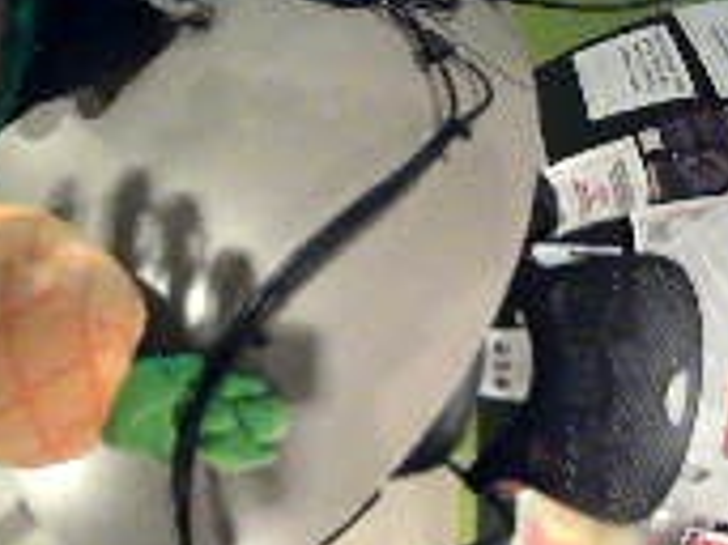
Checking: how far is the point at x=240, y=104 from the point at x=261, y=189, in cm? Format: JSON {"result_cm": 5.3}
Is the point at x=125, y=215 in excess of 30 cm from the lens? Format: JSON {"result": false}
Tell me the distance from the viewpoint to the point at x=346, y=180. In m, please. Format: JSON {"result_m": 0.186}
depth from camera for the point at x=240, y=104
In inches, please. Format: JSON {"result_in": 6.6}
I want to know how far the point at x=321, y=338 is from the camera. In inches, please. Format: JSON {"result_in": 6.6}
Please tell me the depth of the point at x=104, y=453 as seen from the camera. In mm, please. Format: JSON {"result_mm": 113}
